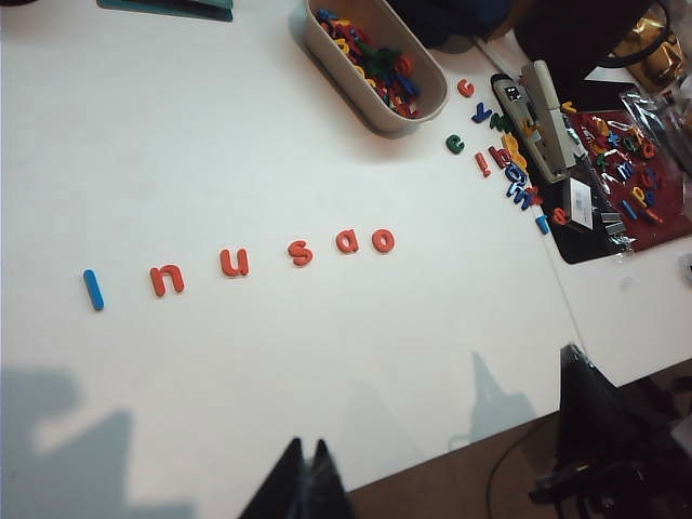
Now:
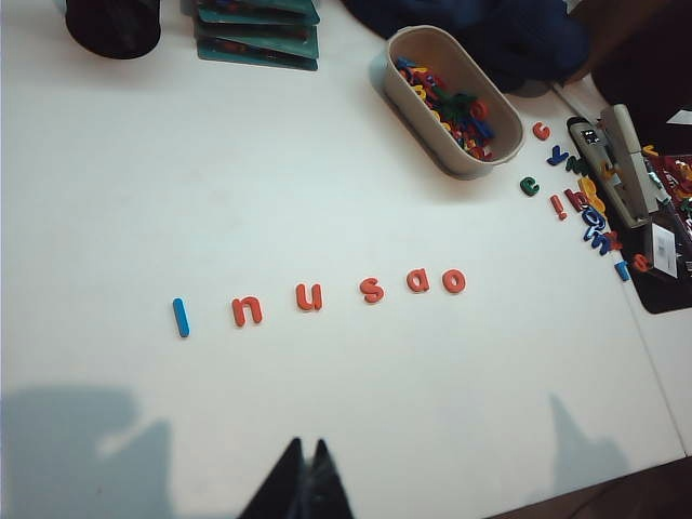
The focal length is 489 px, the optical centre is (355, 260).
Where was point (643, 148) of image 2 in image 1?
[562, 105]
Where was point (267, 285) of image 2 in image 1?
[187, 252]
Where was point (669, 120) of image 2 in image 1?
[587, 77]
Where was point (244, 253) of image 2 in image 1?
[161, 219]
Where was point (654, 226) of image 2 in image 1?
[572, 180]
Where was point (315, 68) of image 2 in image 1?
[230, 19]
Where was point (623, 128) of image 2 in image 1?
[543, 84]
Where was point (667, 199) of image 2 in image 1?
[584, 154]
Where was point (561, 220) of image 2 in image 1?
[485, 177]
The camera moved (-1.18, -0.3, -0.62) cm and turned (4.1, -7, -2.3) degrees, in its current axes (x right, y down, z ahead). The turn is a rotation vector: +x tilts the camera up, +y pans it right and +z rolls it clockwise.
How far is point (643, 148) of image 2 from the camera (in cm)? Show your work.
Same point in image 1: (562, 105)
Lens distortion: small
With the camera's turn undone = (562, 105) rotated by (-4.1, 7, 2.3) degrees = (637, 144)
Disparity in x = 637 - 643 = -6 px, too small to triangulate
Estimated depth ≈ 71.6 cm
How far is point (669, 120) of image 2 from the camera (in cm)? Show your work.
Same point in image 1: (587, 77)
Lens distortion: small
With the camera's turn undone = (587, 77) rotated by (-4.1, 7, 2.3) degrees = (665, 116)
Disparity in x = 665 - 669 = -4 px, too small to triangulate
Estimated depth ≈ 78.0 cm
